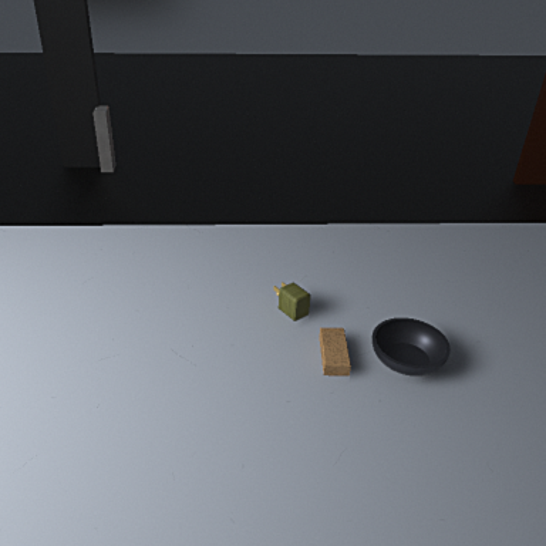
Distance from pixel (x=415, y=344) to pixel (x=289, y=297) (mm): 151 millimeters
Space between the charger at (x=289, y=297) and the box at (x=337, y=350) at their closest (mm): 37 millimeters
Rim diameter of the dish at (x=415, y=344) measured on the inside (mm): 74 millimeters
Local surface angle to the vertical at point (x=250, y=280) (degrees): 90°
